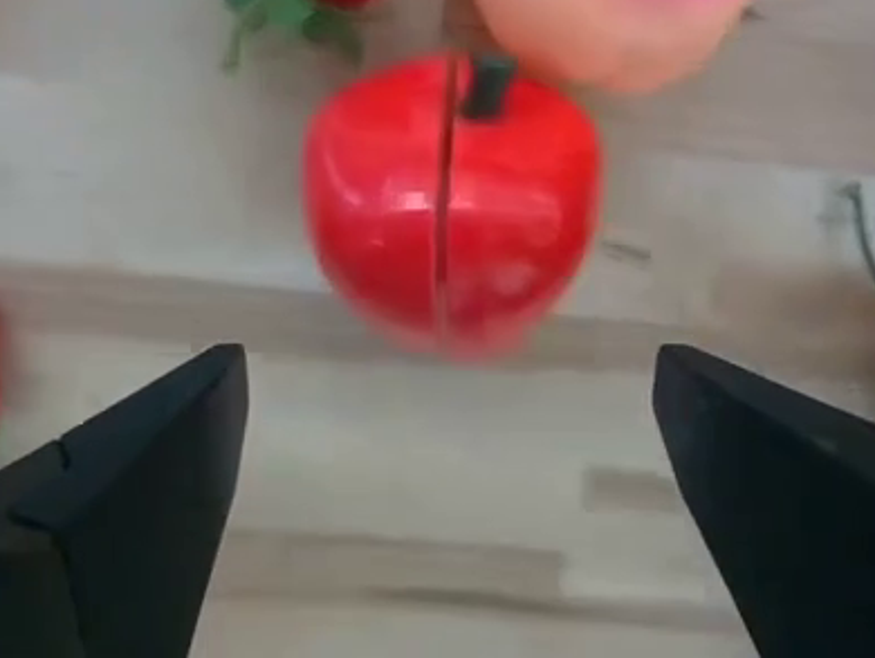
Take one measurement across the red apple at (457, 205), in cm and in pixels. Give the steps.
Actual span ≈ 5.6 cm
Edge pixels: (303, 167), (593, 240)
Span in pixels = √((593 - 303)² + (240 - 167)²) = 299 px
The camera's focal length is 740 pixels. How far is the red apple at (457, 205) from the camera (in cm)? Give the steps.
Distance = focal length × actual span / span in pixels = 740 × 5.6 / 299 = 13.9 cm
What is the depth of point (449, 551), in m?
0.208
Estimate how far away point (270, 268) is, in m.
0.181
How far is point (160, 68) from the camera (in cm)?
16.6
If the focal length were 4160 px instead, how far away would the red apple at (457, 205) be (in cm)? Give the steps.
Distance = focal length × actual span / span in pixels = 4160 × 5.6 / 299 = 77.9 cm
